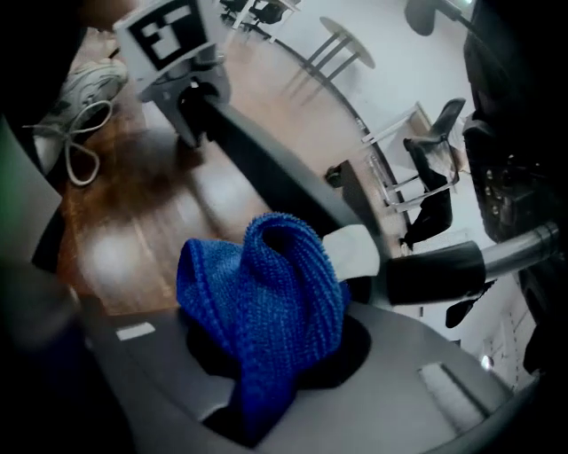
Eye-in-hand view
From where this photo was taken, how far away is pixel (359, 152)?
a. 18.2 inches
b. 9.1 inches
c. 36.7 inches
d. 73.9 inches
c
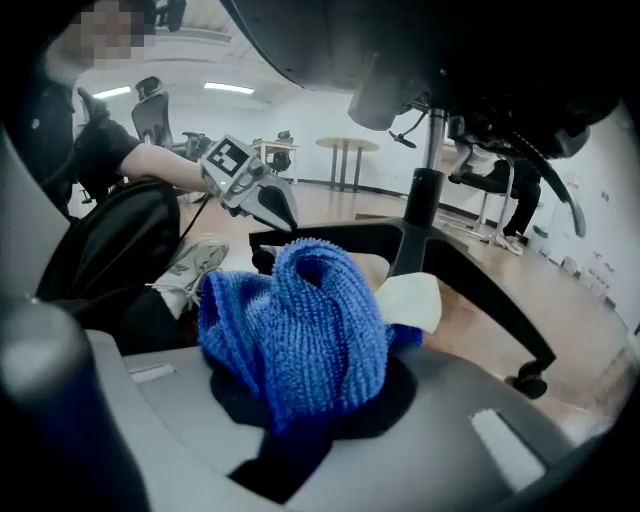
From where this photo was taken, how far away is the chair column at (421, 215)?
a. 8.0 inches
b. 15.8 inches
a
